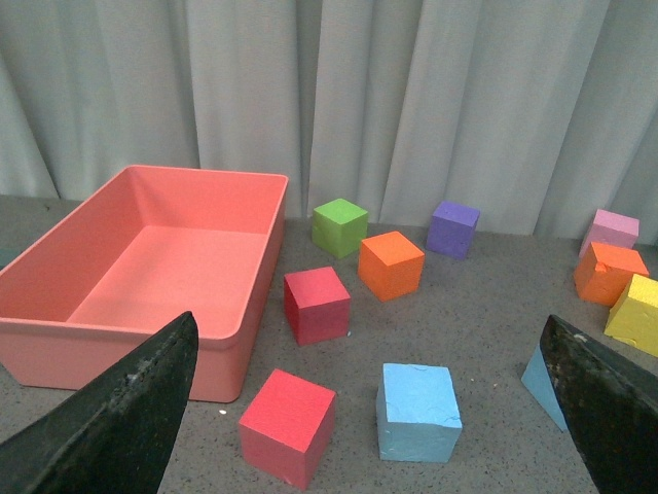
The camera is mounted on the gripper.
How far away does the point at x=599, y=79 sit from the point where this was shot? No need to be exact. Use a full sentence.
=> The camera is separated from the point at x=599, y=79 by 0.58 metres.
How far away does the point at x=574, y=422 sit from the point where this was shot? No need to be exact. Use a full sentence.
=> The camera is separated from the point at x=574, y=422 by 0.09 metres.
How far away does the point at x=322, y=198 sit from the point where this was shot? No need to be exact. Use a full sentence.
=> The camera is separated from the point at x=322, y=198 by 0.69 metres.
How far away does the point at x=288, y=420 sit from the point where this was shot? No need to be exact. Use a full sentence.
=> The camera is separated from the point at x=288, y=420 by 0.32 metres.
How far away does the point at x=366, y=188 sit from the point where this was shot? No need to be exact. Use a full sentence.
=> The camera is separated from the point at x=366, y=188 by 0.70 metres.
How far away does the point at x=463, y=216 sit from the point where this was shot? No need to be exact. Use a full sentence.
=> The camera is separated from the point at x=463, y=216 by 0.61 metres.
